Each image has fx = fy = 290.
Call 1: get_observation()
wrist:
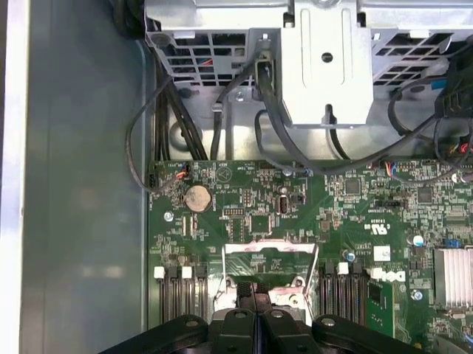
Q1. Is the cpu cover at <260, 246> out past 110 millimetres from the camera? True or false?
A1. true

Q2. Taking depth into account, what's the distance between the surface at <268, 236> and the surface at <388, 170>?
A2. 102 millimetres

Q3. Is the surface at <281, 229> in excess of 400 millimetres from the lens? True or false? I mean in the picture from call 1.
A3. false

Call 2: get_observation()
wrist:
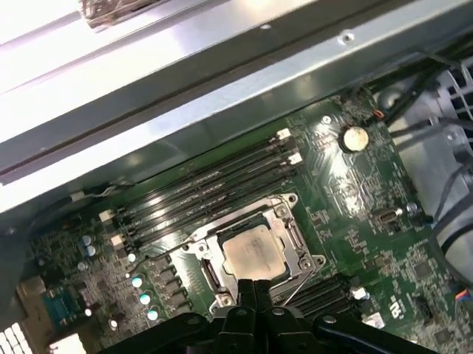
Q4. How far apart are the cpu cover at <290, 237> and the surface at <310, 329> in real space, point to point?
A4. 129 millimetres

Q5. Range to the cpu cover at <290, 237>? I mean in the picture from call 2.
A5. 231 millimetres

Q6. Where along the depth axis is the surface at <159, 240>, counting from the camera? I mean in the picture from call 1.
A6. 231 millimetres

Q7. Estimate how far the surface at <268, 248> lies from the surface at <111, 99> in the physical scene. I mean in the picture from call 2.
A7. 175 millimetres

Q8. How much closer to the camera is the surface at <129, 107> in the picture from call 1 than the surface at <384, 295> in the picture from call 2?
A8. 40 millimetres

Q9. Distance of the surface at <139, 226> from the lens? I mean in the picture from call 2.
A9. 232 millimetres

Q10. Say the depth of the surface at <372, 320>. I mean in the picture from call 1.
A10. 213 millimetres

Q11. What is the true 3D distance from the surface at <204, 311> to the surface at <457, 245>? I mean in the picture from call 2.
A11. 225 millimetres

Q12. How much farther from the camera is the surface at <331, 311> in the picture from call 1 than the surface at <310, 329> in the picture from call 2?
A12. 122 millimetres

